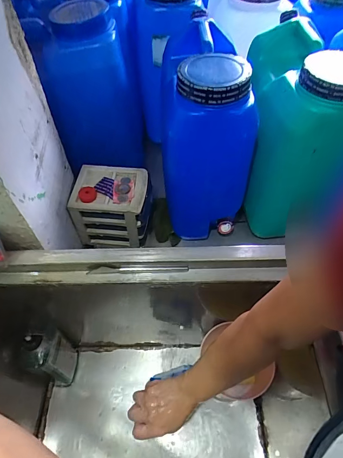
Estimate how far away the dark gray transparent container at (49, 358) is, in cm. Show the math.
Opposite edges: (20, 357), (78, 357)
Physical span ≈ 13.0 cm
Apparent span = 78 − 20 = 58 px
Focal length ≈ 310 px
Distance = focal length × physical span ÷ apparent span = 310 × 13.0 ÷ 58 = 69.5 cm
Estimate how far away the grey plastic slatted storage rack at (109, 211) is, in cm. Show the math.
Opposite edges: (67, 206), (151, 206)
Physical span ≈ 21.0 cm
Apparent span = 151 − 67 = 84 px
Distance = focal length × physical span ÷ apparent span = 310 × 21.0 ÷ 84 = 77.5 cm
